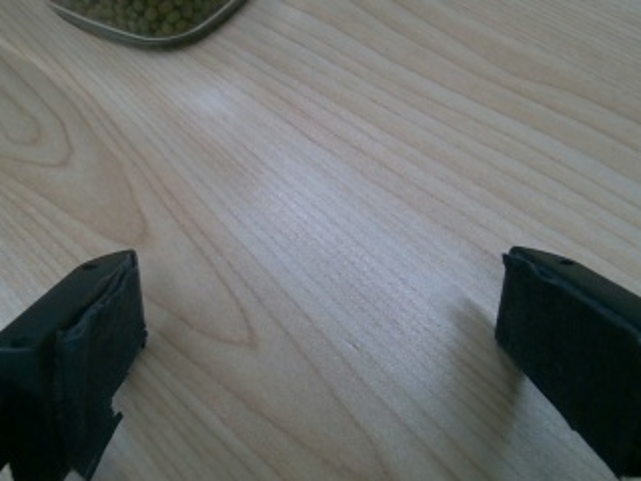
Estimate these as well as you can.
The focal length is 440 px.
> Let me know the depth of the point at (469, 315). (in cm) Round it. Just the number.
11
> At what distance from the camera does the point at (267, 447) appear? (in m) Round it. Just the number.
0.09
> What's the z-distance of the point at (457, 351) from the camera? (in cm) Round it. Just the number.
10
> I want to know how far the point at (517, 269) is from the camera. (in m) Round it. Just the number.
0.09
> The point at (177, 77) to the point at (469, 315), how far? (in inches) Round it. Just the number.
4
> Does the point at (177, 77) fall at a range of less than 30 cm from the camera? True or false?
true
